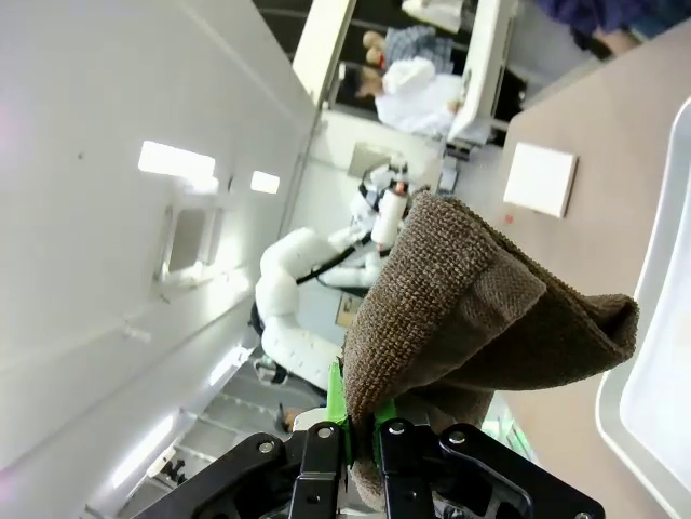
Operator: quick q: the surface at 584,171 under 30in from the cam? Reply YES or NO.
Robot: YES
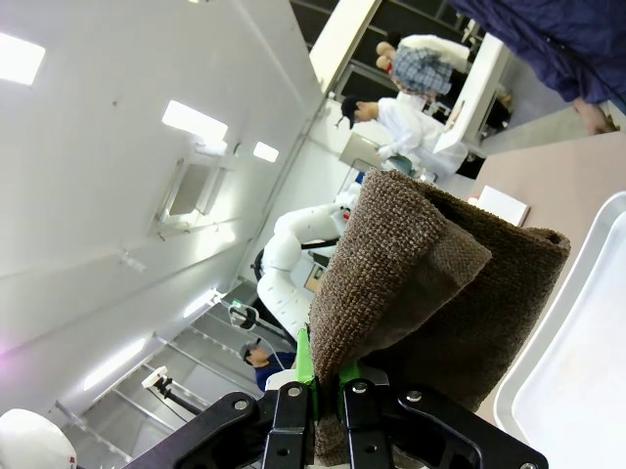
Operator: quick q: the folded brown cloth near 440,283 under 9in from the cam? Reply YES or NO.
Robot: YES
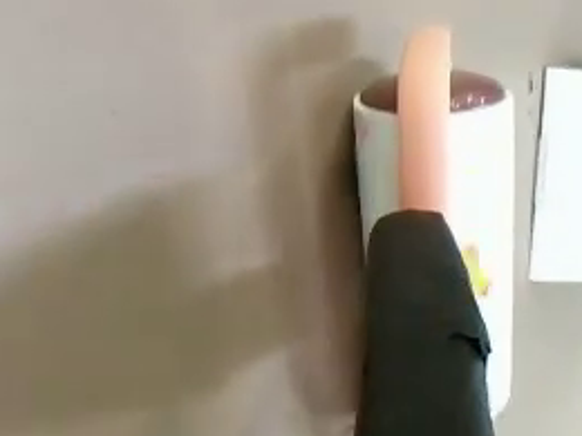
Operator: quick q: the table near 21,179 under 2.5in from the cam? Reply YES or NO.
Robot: NO
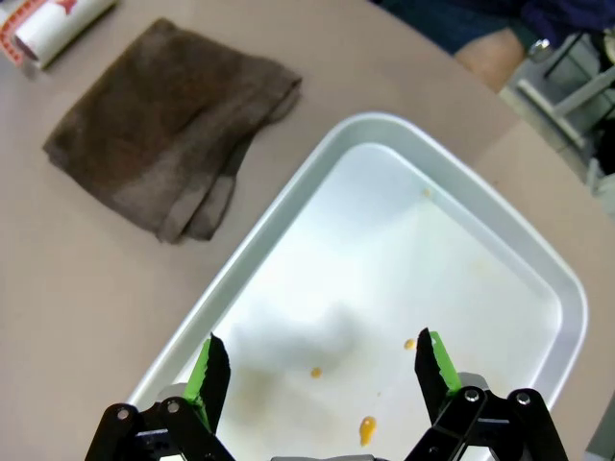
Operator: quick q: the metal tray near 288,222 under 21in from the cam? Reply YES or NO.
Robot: YES
